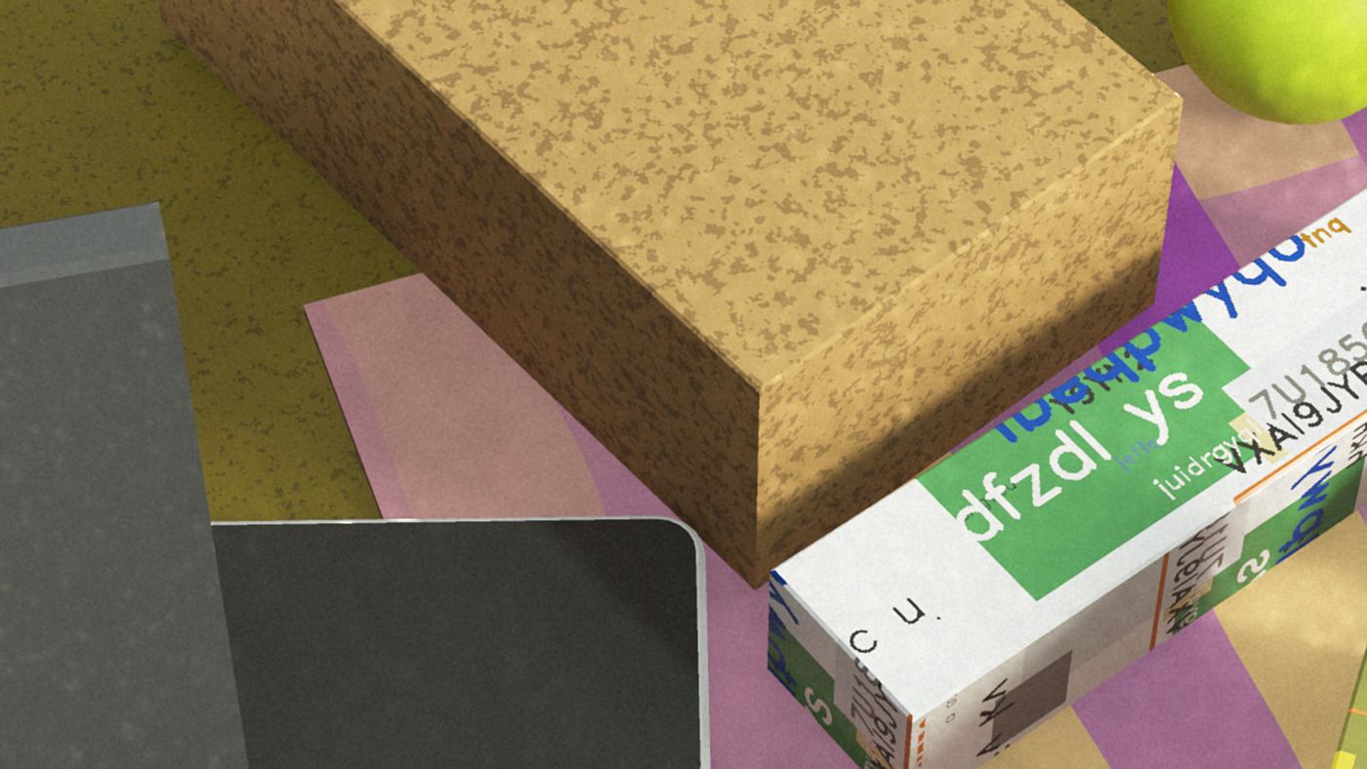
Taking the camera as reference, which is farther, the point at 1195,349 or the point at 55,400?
the point at 1195,349

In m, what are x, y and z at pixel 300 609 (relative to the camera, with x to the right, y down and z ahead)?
(-0.082, 0.048, 0.927)

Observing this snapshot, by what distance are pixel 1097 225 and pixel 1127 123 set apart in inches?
1.08

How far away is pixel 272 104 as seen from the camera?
100.8cm

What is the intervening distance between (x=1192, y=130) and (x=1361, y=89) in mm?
46

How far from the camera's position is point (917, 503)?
90.6 centimetres

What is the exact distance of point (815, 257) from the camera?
901mm

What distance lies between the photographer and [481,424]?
96.7 centimetres

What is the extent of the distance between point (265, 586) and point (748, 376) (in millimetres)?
123

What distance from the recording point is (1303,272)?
0.943m

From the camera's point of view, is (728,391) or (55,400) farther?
(728,391)

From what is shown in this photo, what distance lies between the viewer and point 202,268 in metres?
0.997

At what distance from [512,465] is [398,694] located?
2.74 inches

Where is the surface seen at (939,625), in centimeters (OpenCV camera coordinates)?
(5.3, 5.0, 88.8)

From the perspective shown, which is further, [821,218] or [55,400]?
[821,218]

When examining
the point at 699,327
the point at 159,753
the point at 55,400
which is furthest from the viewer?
the point at 699,327

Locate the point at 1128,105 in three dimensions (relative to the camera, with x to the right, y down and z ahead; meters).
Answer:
(0.095, -0.060, 0.926)

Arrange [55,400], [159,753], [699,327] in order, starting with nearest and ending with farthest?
[55,400], [159,753], [699,327]

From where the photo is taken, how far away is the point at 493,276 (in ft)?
3.146

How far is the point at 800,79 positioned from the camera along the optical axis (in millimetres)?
930

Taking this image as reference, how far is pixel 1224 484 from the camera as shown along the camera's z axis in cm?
90.9

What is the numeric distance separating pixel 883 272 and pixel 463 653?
0.399ft

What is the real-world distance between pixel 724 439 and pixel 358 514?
9.5 cm
